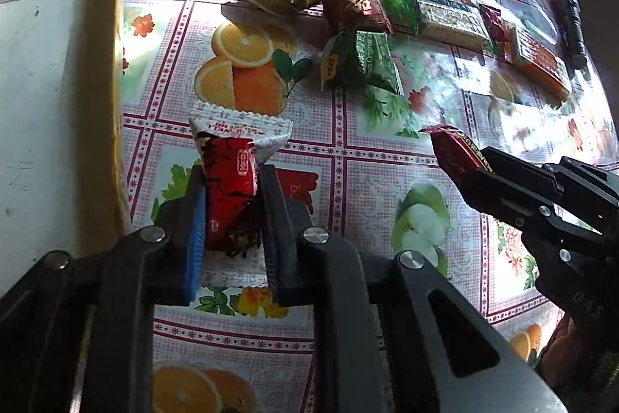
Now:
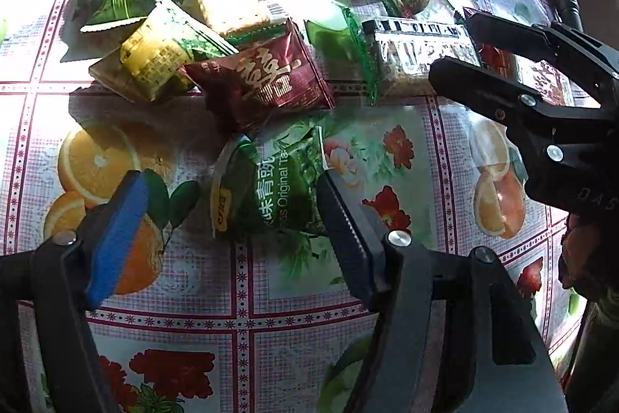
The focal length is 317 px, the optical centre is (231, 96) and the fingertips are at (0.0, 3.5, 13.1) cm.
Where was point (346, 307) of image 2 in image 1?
[407, 155]
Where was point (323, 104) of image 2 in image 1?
[386, 30]
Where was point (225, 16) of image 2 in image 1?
out of view
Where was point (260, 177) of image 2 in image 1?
[357, 42]
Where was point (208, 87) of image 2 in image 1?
[324, 1]
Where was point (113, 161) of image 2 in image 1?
[254, 43]
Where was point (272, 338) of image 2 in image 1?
[359, 166]
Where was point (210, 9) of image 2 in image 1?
out of view
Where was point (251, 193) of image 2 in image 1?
[352, 52]
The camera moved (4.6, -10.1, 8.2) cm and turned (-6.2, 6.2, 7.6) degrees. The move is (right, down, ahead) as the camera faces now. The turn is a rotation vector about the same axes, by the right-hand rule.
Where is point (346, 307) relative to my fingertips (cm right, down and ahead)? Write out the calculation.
Same point in image 1: (407, 155)
Lens distortion: too large to triangulate
Depth by eye ≈ 12.5 cm
Right of the camera ≈ 5.7 cm
Down from the camera ≈ 10.5 cm
Offset = (right, down, depth) - fingertips = (5.7, 10.5, 12.5) - (0.0, 3.5, 13.1) = (5.7, 7.0, -0.6) cm
If I closed now, would that point be between the fingertips? no
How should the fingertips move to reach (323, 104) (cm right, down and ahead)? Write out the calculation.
Same point in image 1: (386, 30)
Lens distortion: too large to triangulate
Depth by eye ≈ 16.0 cm
Right of the camera ≈ 4.8 cm
Down from the camera ≈ 0.4 cm
Offset = (right, down, depth) - fingertips = (4.8, 0.4, 16.0) - (0.0, 3.5, 13.1) = (4.8, -3.1, 2.9) cm
If I closed now, would that point be between the fingertips? no
